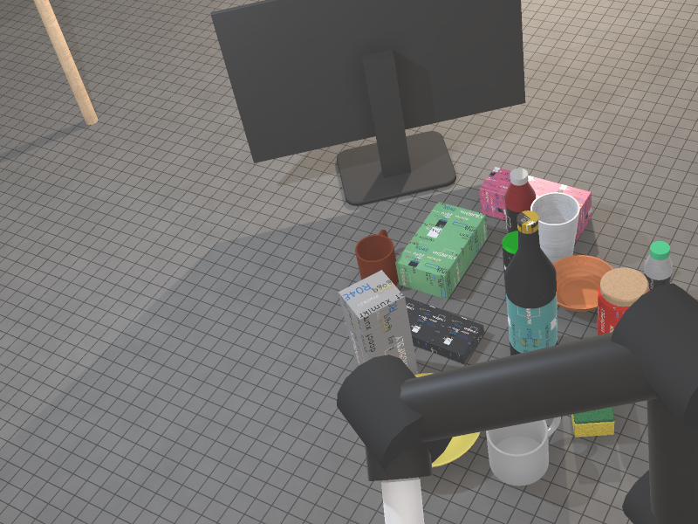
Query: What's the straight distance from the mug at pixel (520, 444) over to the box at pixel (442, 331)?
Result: 0.24 metres.
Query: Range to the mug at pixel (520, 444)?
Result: 1.53 metres.
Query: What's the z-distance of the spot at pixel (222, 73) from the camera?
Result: 2.37 metres.
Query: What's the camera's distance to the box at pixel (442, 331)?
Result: 1.69 metres.
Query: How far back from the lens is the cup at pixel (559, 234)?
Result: 1.71 metres.
